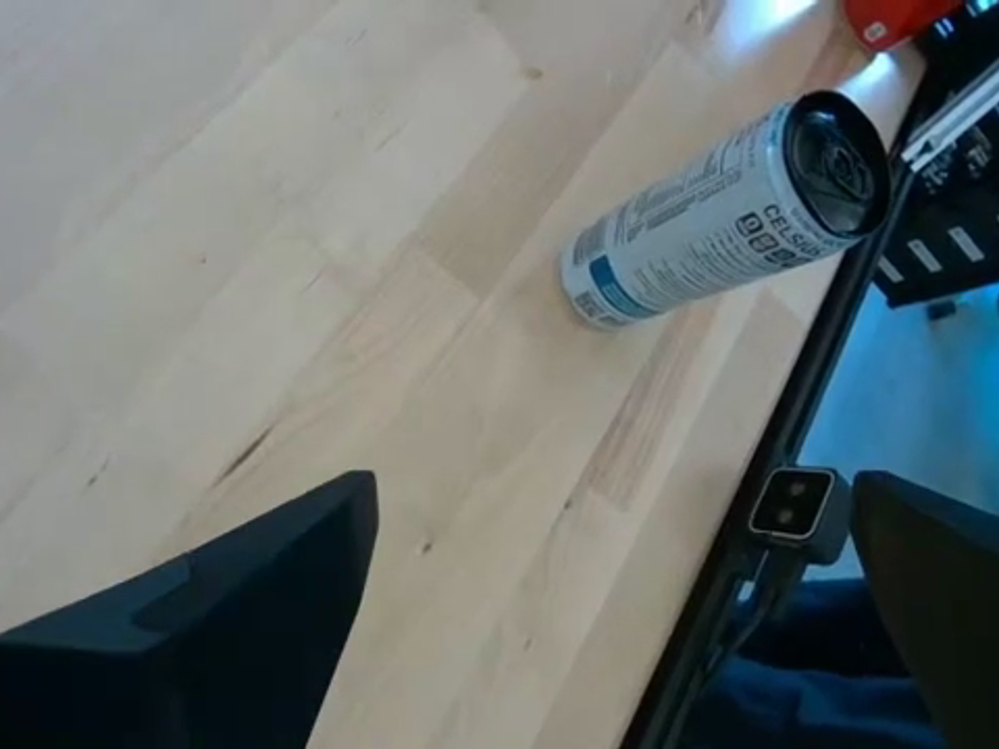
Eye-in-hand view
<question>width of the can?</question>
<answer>roughly 52 mm</answer>
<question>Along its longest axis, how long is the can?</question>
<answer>roughly 157 mm</answer>
